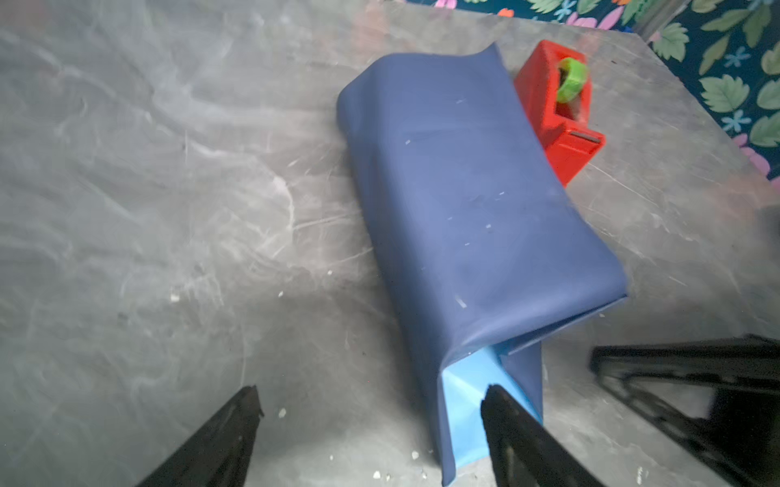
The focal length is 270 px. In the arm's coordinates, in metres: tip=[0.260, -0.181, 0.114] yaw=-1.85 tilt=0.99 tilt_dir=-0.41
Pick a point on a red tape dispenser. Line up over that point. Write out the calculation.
Red tape dispenser: pixel (557, 110)
Going straight down, the gripper lands at: (341, 406)
Offset right in the picture ≈ 0.215 m
Offset up in the picture ≈ 0.261 m
Picture right, in the arm's axes = (cos(yaw), sin(yaw)) = (cos(-1.85), sin(-1.85)) = (-0.276, -0.961)
Picture up, in the arm's axes = (-sin(yaw), cos(yaw)) = (0.961, -0.276)
Move = offset right · picture right + offset up · picture up = 0.215 · (-0.276, -0.961) + 0.261 · (0.961, -0.276) = (0.191, -0.279) m
Goal = tip + move = (0.260, -0.181) + (0.191, -0.279) = (0.451, -0.460) m
Distance to move = √(0.191² + (-0.279)²) = 0.338 m
Already lined up (within 0.02 m)? 0.338 ≥ 0.02, so no
